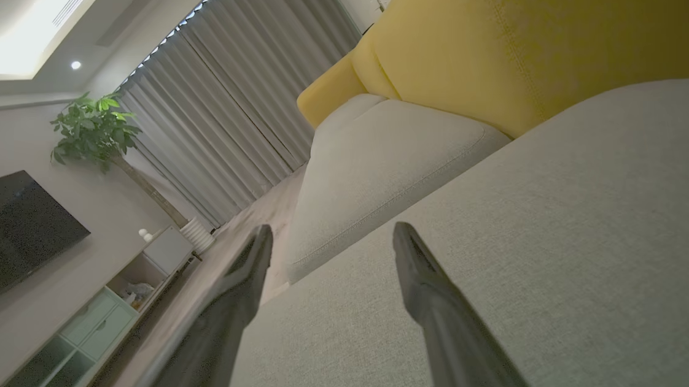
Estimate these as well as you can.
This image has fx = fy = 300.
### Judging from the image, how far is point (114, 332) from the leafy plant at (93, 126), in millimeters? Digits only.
1971

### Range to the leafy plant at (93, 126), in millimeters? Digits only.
2719

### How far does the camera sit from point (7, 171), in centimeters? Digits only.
217.0

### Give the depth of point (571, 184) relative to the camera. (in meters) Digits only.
0.292

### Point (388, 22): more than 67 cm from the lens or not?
Yep.

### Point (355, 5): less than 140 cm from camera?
Nope.

